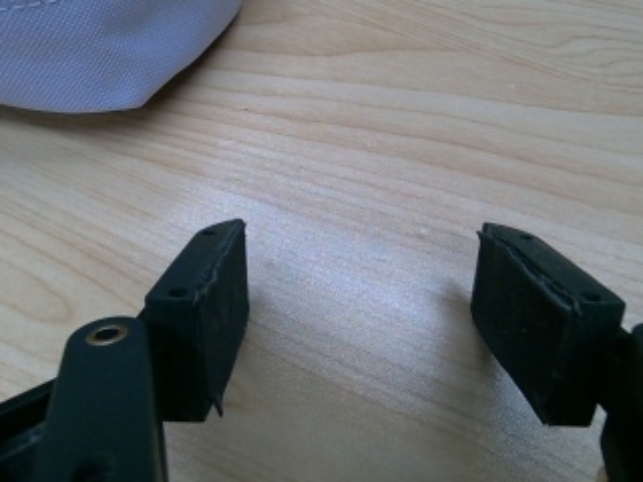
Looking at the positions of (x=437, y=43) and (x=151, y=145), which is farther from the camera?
(x=437, y=43)

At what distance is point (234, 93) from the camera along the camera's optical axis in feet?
0.471

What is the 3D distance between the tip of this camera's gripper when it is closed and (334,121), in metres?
0.051

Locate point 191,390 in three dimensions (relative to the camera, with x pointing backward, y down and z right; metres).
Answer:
(-0.068, 0.023, -0.020)

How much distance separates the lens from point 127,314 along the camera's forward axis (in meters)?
0.106

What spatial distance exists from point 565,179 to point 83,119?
0.148 meters

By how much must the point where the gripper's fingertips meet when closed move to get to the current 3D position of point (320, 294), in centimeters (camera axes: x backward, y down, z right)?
(0.3, 0.7, -1.0)

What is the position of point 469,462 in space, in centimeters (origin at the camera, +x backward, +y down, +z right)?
(-9.1, 4.6, 3.1)

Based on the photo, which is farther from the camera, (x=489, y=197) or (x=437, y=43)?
(x=437, y=43)

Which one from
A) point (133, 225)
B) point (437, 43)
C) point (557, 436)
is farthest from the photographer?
point (437, 43)

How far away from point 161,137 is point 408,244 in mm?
81

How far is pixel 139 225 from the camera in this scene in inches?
4.68

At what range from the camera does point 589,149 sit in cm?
13.2

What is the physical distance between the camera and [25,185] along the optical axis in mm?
126

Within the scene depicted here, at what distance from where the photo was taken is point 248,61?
15.1 centimetres

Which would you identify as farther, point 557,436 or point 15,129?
point 15,129

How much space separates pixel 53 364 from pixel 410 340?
0.274ft

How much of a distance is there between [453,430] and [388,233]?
5.0 cm

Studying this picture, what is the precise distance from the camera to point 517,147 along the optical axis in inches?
5.21

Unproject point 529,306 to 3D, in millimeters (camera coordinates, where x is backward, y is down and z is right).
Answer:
(-73, 11, 35)

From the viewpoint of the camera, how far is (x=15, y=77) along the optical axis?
4.37 inches

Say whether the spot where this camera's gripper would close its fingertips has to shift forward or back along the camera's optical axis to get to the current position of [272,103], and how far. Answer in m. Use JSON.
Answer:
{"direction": "forward", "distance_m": 0.029}

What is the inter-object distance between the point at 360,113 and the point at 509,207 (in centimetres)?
5.4

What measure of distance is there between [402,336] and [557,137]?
0.083 m

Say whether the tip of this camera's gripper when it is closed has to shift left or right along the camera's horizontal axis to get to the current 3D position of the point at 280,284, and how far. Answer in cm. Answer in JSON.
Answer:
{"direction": "left", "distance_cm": 2.0}

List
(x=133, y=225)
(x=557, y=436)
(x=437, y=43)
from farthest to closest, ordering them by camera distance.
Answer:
(x=437, y=43)
(x=133, y=225)
(x=557, y=436)

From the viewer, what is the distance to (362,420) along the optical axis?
95 millimetres
